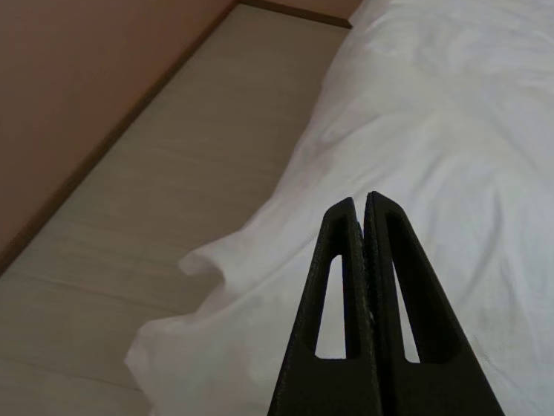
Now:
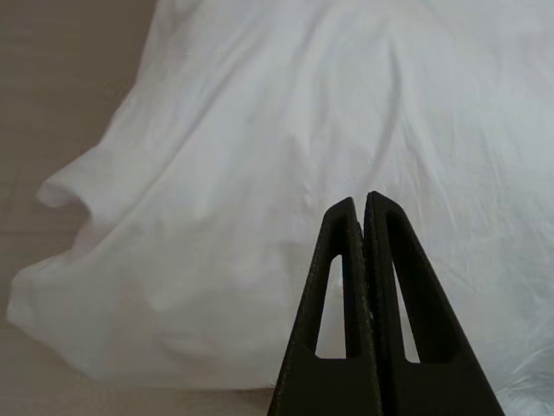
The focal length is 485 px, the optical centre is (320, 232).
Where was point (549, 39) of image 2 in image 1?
out of view
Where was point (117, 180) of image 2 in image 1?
[253, 259]
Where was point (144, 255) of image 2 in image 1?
[257, 326]
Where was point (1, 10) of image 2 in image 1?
[169, 125]
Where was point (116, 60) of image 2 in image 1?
[247, 176]
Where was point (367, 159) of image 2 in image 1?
[463, 280]
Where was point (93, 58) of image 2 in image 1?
[229, 171]
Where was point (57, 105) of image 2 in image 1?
[192, 203]
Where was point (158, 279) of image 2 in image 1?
[262, 350]
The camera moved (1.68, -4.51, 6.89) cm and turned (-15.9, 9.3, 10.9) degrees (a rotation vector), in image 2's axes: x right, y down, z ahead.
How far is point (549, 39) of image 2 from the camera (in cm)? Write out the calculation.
Match in image 1: out of view, so can't triangulate
Estimated depth: about 56.0 cm
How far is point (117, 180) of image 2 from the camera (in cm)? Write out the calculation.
Match in image 1: (253, 259)
Lens distortion: small
Corrected for the turn = (253, 259) rotated by (15.9, -9.3, -10.9) degrees = (161, 143)
Parallax in x = 161 - 117 = 44 px
Pixels from centre = 161 - 320 = -159 px
Depth = (focal length * move right - pixels from centre * move ahead) / parallax = (485 * 1.68 - (-159) * 6.89) / 44 = (814.8 - (-1095.51)) / 44 = 1910.31 / 44 = 43.4 cm
